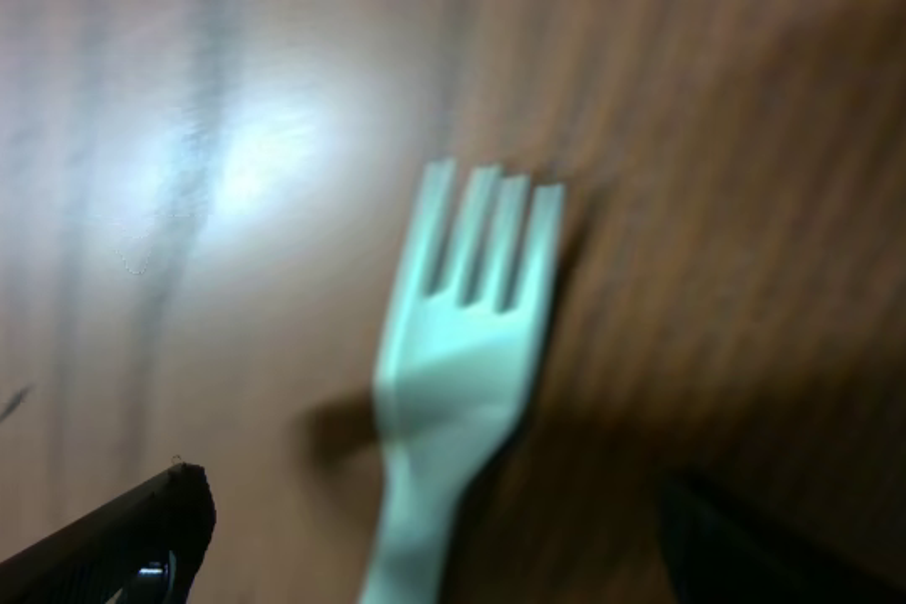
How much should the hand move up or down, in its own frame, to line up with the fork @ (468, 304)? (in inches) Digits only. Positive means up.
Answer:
1.2
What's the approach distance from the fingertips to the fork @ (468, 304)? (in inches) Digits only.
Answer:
0.5
